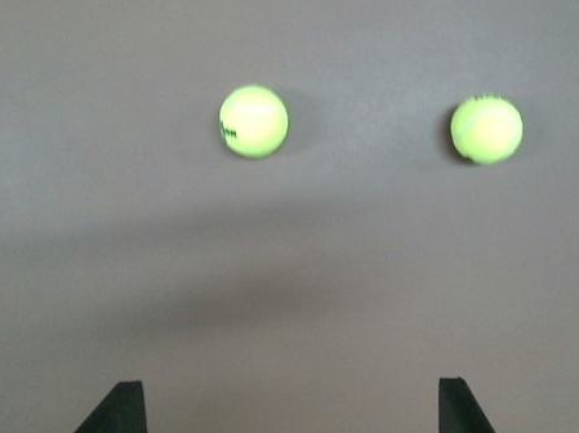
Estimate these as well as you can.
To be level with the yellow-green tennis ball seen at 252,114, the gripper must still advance 33 centimeters.
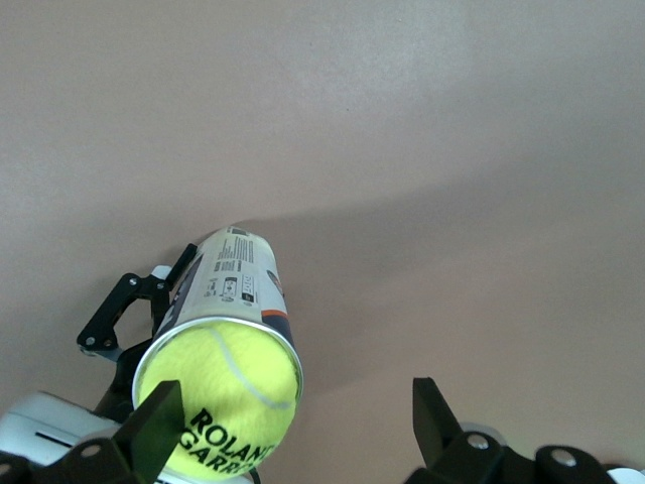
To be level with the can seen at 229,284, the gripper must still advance 4 centimeters.
